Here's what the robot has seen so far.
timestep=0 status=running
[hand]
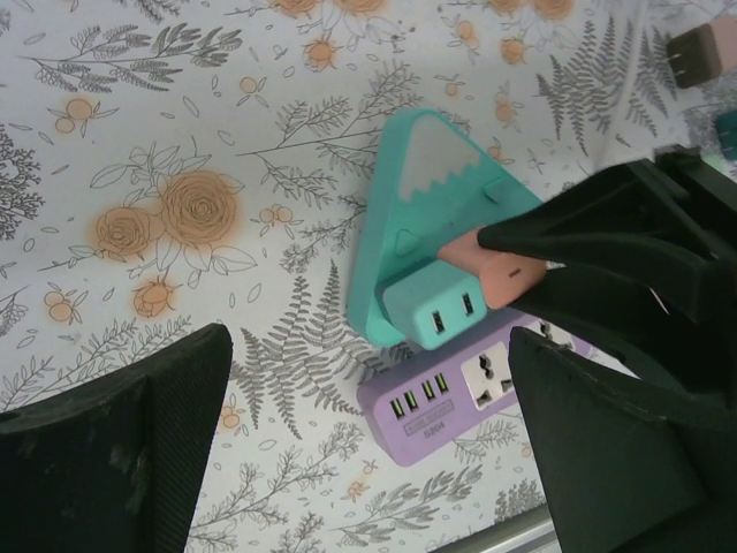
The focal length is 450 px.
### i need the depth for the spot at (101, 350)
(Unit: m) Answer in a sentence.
From the viewpoint of this photo, the spot at (101, 350) is 0.244 meters away.

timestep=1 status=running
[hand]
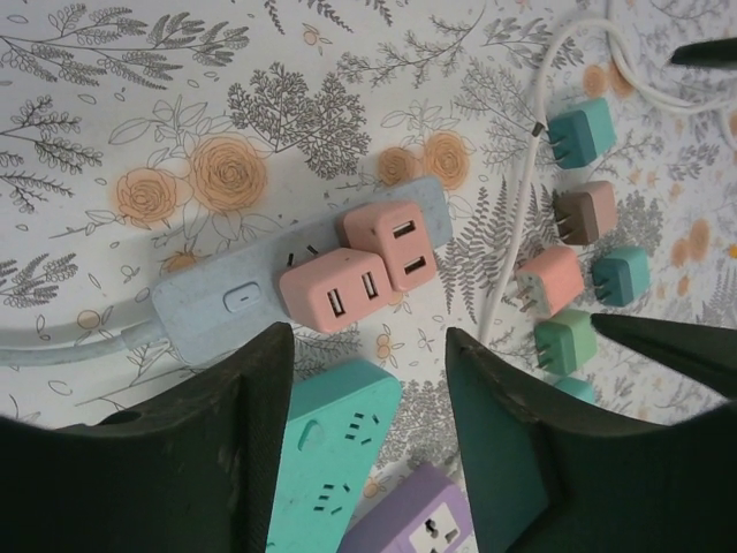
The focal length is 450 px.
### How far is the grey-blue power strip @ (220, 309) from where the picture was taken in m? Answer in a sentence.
The scene depth at the grey-blue power strip @ (220, 309) is 0.217 meters.

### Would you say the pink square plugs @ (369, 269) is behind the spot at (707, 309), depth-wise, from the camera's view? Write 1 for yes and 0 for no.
0

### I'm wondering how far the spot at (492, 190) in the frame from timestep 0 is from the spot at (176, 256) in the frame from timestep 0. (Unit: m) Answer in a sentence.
Going straight from the spot at (176, 256) in the frame from timestep 0 to the spot at (492, 190) in the frame from timestep 0 covers 0.187 meters.

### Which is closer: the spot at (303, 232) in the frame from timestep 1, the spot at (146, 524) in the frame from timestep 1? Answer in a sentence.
When the spot at (303, 232) in the frame from timestep 1 and the spot at (146, 524) in the frame from timestep 1 are compared by distance to the camera, the closer is the spot at (146, 524) in the frame from timestep 1.

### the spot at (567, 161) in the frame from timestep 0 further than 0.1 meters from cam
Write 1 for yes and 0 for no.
1

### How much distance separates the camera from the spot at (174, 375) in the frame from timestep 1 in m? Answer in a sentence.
Relative to the camera, the spot at (174, 375) in the frame from timestep 1 sits at a depth of 0.236 meters.

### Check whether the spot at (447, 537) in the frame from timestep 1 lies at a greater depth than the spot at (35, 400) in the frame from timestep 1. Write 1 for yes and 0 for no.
1

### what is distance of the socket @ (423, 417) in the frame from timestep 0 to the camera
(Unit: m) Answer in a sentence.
The socket @ (423, 417) in the frame from timestep 0 appears at a camera distance of 0.271 meters.

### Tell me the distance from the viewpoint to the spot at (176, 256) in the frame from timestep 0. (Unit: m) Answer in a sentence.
The depth of the spot at (176, 256) in the frame from timestep 0 is 0.254 meters.

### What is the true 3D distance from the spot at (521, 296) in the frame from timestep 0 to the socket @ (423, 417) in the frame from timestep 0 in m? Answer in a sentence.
The straight-line distance between the spot at (521, 296) in the frame from timestep 0 and the socket @ (423, 417) in the frame from timestep 0 is 0.094 meters.

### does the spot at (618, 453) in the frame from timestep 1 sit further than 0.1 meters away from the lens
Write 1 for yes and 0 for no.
0

